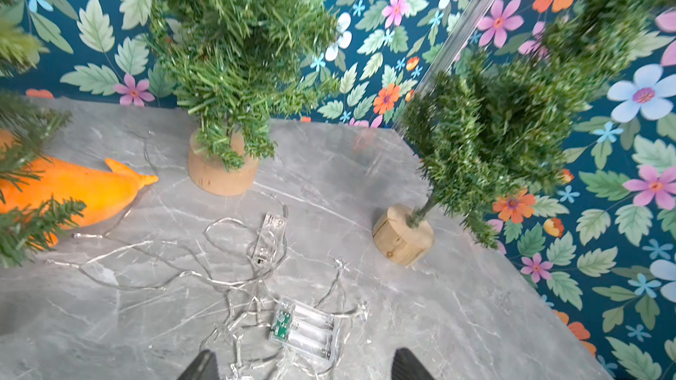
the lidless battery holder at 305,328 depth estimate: 34.8 centimetres
